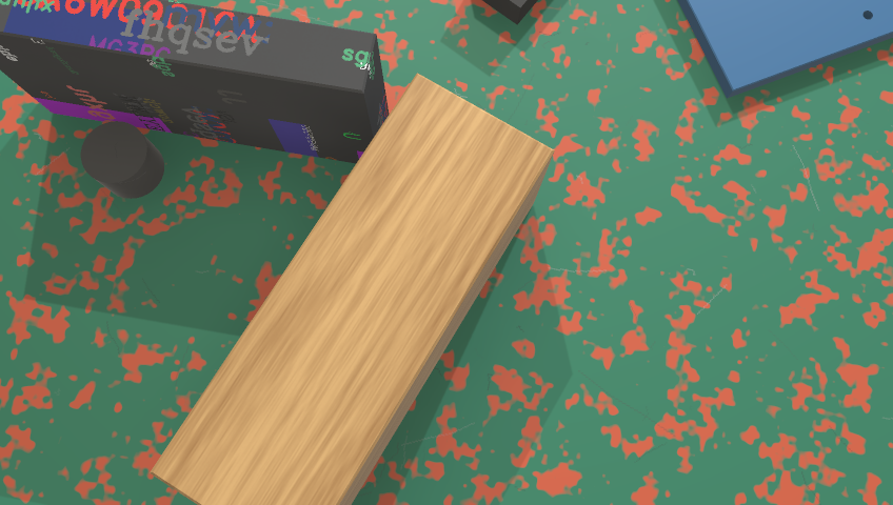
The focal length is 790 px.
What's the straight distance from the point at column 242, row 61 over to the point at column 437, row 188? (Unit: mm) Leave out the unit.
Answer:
81
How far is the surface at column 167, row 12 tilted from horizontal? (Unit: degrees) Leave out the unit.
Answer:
0
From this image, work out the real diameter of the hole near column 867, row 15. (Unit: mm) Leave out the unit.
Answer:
5
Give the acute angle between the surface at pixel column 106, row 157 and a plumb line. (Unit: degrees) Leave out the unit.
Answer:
90
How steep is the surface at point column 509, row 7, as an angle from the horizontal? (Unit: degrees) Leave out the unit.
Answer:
89
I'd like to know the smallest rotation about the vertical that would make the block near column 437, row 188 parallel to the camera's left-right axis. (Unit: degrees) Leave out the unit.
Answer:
59
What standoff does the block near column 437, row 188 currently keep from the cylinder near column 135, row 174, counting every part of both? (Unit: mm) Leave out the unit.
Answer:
87
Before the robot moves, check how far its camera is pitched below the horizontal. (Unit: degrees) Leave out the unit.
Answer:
77
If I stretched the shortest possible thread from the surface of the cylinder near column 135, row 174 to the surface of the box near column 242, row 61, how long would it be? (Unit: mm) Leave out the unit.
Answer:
6
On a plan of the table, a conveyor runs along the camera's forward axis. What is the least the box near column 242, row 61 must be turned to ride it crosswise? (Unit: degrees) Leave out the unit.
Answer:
10
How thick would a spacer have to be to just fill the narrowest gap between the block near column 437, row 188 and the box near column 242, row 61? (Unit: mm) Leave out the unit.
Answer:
8
